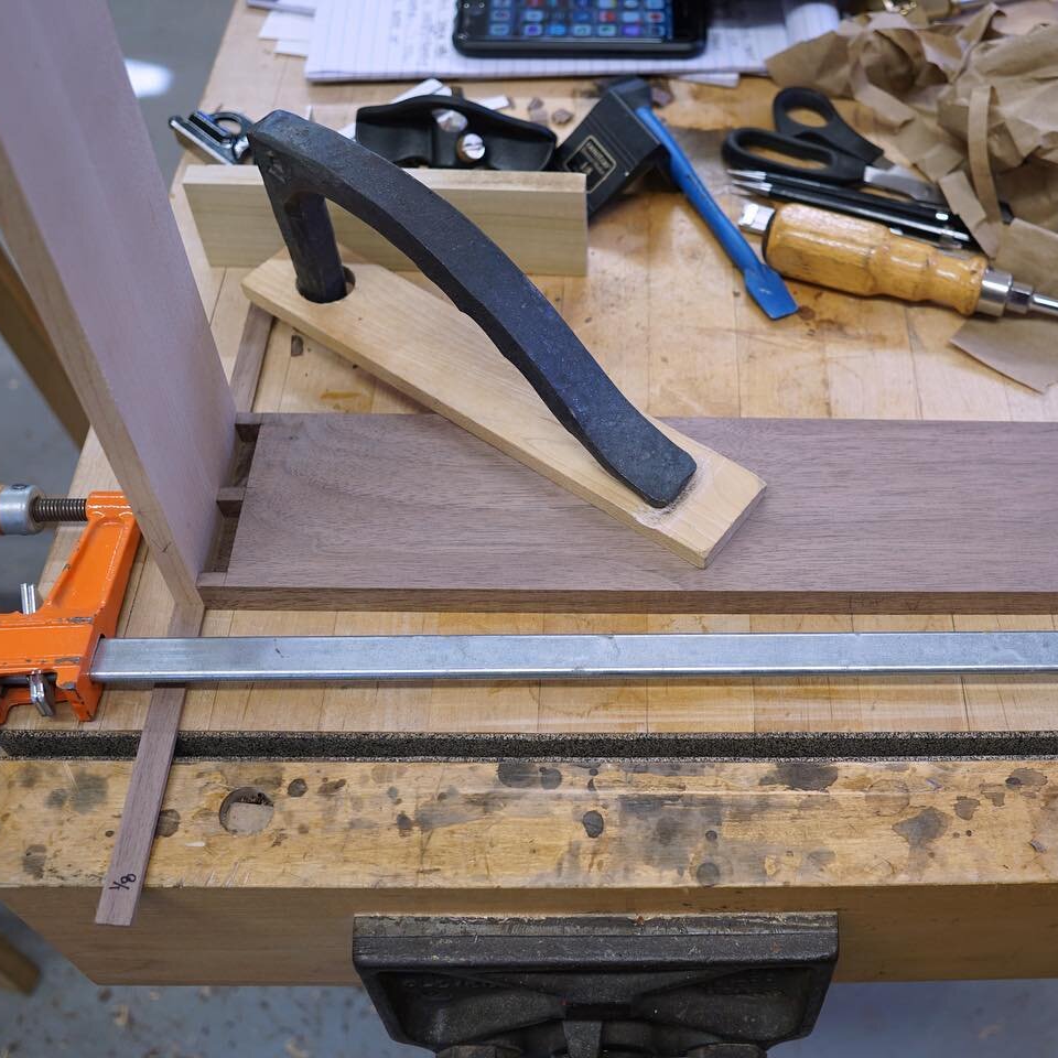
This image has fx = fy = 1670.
Of the orange bar clamp at 57,622 and the scissors at 821,150, the lower depth value goes to the orange bar clamp.
In the real scene, the orange bar clamp at 57,622 and the screwdriver with wooden handle at 951,278 are separated by 0.270 meters, point to point.
